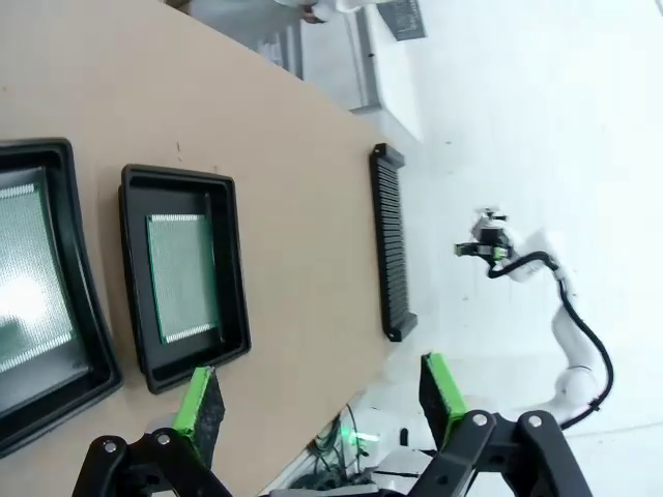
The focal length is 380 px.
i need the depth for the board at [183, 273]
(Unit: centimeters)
About 34.5 cm

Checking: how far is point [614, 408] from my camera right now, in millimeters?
About 1533 mm

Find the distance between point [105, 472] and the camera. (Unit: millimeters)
About 76 mm

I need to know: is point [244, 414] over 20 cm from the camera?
Yep

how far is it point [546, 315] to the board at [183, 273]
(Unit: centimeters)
About 193.8 cm

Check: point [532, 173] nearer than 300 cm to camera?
Yep

